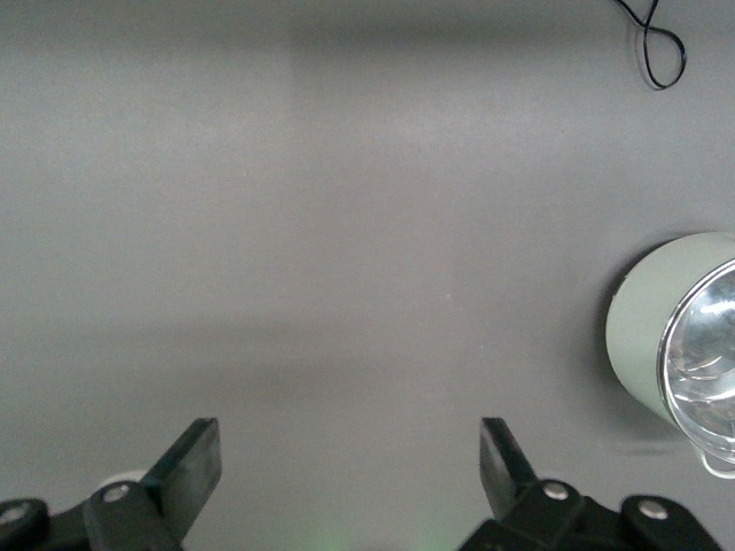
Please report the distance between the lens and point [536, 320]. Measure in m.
Roughly 0.597 m
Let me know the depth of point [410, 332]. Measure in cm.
Roughly 60.1 cm
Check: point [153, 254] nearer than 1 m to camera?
Yes
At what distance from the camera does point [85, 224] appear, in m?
Roughly 0.580 m
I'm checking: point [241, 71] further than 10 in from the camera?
Yes
